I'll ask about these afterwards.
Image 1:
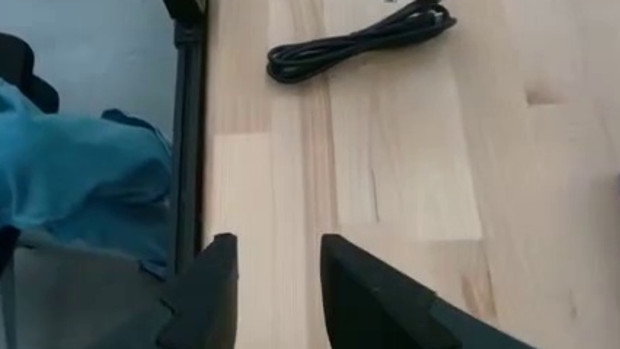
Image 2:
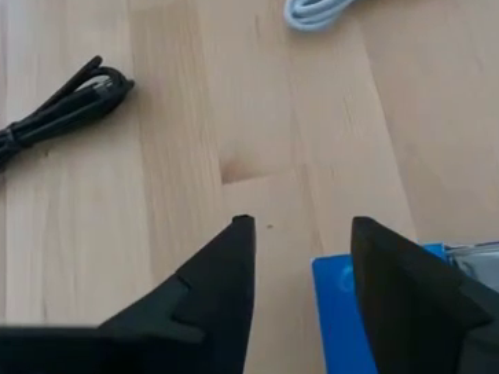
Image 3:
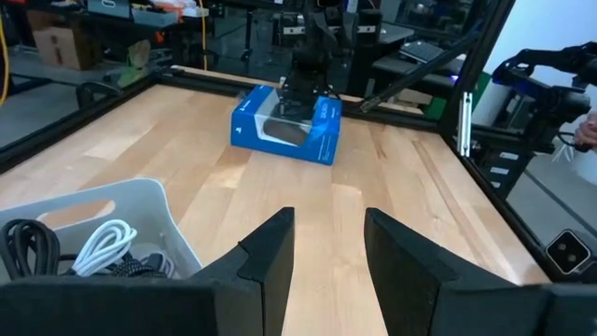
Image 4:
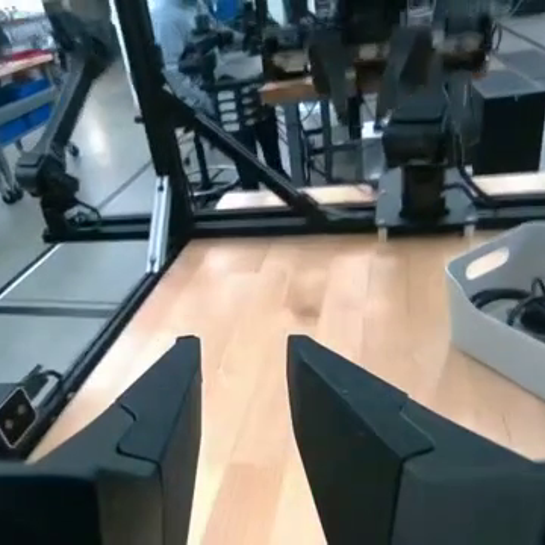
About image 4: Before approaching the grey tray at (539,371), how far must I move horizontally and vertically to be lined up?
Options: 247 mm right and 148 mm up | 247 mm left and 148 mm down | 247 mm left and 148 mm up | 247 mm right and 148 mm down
247 mm right and 148 mm down
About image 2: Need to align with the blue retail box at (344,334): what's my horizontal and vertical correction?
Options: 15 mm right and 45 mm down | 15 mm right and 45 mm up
15 mm right and 45 mm down
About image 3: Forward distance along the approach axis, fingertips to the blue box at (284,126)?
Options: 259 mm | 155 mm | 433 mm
433 mm
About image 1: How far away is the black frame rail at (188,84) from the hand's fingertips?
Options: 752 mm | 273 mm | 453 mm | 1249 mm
273 mm
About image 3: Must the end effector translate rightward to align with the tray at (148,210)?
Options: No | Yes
No
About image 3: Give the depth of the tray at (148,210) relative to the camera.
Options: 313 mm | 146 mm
313 mm
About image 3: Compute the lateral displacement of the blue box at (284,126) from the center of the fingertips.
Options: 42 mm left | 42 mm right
42 mm left
